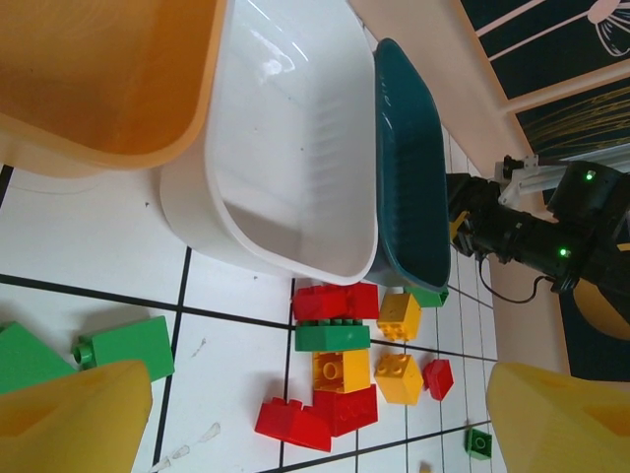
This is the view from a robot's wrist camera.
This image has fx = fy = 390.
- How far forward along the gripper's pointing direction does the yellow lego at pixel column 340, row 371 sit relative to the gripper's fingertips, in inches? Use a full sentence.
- Moving straight along its axis, the tool tip reaches the level of the yellow lego at pixel column 340, row 371 after 6.3 inches.
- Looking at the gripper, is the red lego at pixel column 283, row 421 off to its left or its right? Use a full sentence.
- The side of the gripper that the red lego at pixel column 283, row 421 is on is the left.
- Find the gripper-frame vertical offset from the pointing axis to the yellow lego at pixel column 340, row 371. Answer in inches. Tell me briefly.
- Move the gripper 6.2 inches down.
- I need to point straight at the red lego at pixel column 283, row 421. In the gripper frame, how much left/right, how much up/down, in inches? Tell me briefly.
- It's 0.9 inches left and 5.8 inches down.
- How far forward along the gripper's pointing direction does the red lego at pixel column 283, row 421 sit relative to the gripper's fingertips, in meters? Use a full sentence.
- Along the tool axis, the red lego at pixel column 283, row 421 sits beyond the tool tip by 0.105 meters.
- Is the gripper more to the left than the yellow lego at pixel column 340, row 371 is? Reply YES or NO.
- YES
